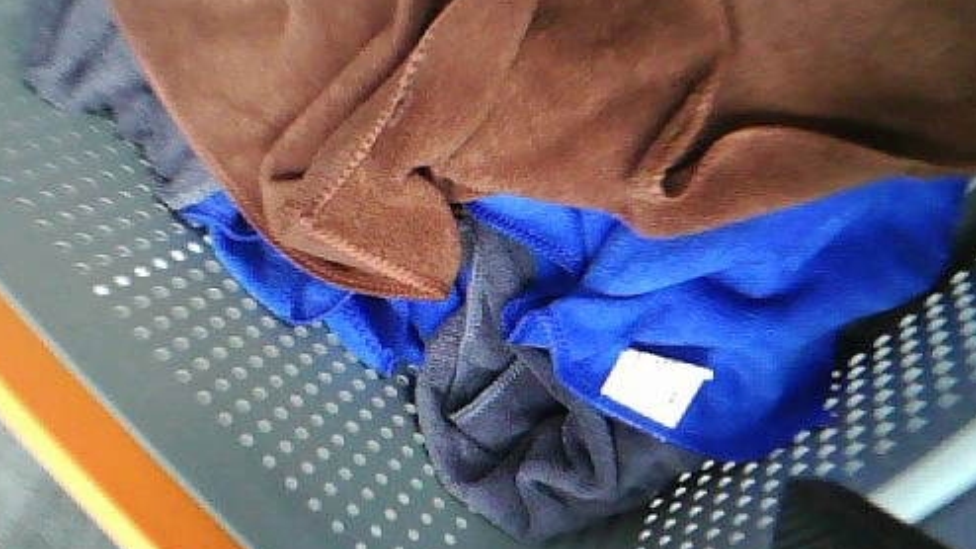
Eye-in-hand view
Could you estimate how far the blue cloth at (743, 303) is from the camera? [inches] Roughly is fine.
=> 12 inches.
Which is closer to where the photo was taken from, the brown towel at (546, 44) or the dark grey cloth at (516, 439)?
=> The brown towel.
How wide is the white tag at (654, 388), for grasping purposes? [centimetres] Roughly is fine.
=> 3 centimetres.
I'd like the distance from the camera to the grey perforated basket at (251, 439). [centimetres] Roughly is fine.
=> 32 centimetres.
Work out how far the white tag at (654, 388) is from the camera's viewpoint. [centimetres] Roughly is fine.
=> 32 centimetres.
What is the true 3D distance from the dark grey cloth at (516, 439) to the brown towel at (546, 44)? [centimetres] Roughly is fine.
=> 15 centimetres.
